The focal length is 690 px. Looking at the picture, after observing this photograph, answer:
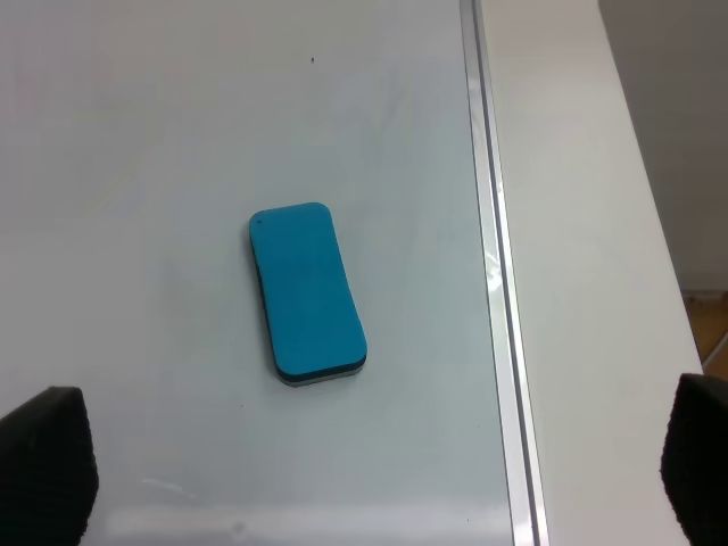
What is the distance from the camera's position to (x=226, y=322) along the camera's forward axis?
0.436 metres

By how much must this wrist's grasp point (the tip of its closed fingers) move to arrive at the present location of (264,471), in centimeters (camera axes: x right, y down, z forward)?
(-5.9, 7.9, 26.3)

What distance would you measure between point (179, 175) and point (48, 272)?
4.43 inches

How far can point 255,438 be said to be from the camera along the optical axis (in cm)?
39.4

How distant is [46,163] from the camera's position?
1.631 ft

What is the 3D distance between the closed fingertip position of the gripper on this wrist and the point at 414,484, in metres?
0.281

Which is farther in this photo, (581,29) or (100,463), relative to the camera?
(581,29)

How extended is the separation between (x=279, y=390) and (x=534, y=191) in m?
0.247

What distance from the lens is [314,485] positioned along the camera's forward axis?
0.381 metres

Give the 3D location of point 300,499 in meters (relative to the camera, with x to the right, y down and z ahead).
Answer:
(-0.035, 0.122, 0.376)

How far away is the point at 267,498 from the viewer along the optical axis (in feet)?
1.230

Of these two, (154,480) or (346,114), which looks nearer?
(154,480)

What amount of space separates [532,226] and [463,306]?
0.299 ft

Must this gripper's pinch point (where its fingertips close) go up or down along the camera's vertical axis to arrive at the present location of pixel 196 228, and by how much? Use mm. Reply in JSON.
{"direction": "up", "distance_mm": 61}

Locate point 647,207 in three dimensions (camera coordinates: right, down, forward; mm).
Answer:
(211, -50, 523)

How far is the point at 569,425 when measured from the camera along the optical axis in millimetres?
415

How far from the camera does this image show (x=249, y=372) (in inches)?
16.42

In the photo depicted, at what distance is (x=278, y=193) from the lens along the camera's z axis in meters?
0.500

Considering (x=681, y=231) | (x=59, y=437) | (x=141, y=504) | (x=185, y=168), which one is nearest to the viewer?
(x=59, y=437)

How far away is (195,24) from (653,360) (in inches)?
17.89

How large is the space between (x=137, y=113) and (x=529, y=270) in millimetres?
317

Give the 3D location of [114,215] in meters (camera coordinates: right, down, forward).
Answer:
(-0.172, -0.040, 0.477)

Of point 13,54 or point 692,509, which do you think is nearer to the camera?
point 692,509

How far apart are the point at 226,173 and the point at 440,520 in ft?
0.929

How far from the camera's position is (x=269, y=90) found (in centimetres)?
56.2

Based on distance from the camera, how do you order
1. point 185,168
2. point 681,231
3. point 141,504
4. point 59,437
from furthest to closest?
point 681,231, point 185,168, point 141,504, point 59,437

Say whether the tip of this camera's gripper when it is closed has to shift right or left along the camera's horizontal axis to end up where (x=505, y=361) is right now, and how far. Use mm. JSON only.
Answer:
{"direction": "right", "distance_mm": 85}
